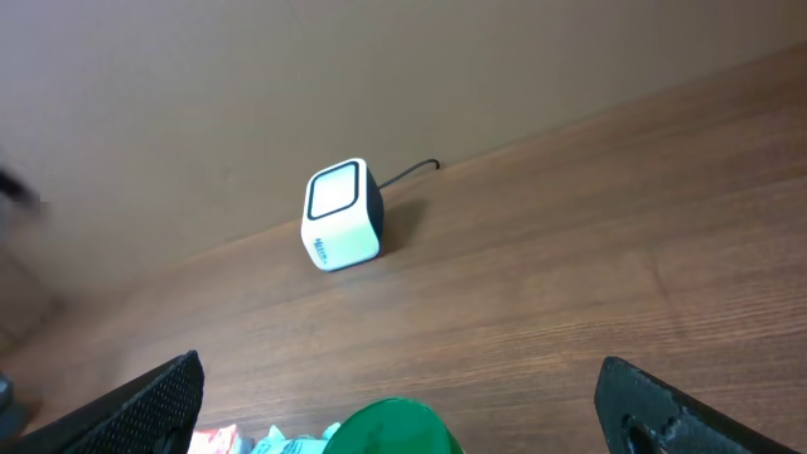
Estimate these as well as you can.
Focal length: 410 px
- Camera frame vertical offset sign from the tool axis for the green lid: down
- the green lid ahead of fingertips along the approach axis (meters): 0.060
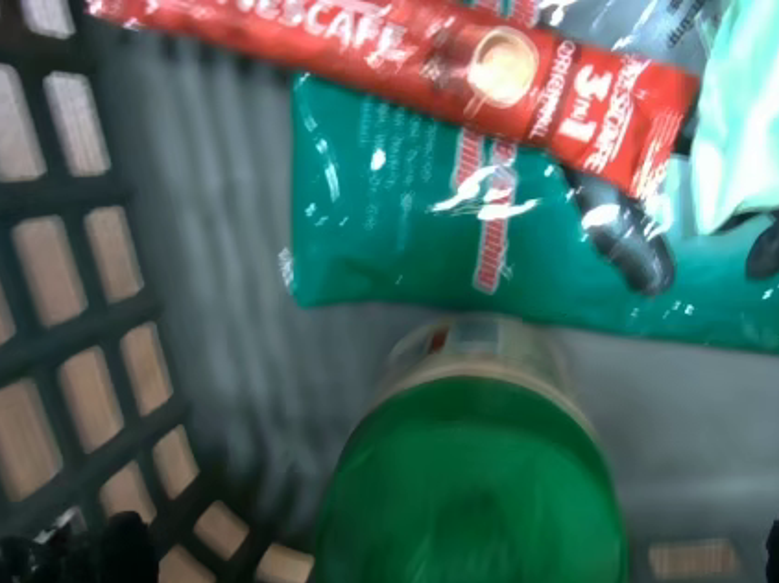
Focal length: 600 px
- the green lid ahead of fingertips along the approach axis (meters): 0.018
